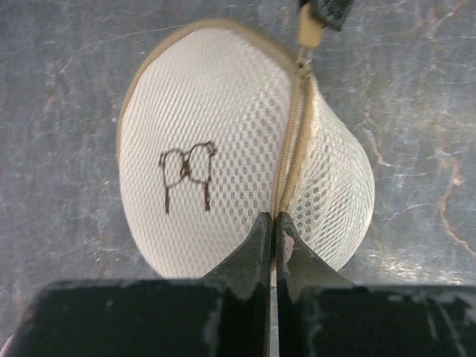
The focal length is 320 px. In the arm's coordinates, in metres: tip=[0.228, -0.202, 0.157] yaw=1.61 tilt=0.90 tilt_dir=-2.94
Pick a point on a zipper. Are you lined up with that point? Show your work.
Zipper: at (312, 27)
Spot straight below the gripper: (308, 199)
Error right in the picture ≈ 0.020 m
Error up in the picture ≈ 0.077 m
Picture right, in the arm's axes = (cos(yaw), sin(yaw)) = (cos(1.61), sin(1.61)) = (-0.039, 0.999)
Picture up, in the arm's axes = (-sin(yaw), cos(yaw)) = (-0.999, -0.039)
Move = error right × picture right + error up × picture up = 0.020 × (-0.039, 0.999) + 0.077 × (-0.999, -0.039) = (-0.078, 0.017) m
New position = tip + move = (0.228, -0.202) + (-0.078, 0.017) = (0.150, -0.185) m
Length of the move = √((-0.078)² + 0.017²) = 0.080 m
Lined up (within 0.02 m)? 0.080 ≥ 0.02, so no
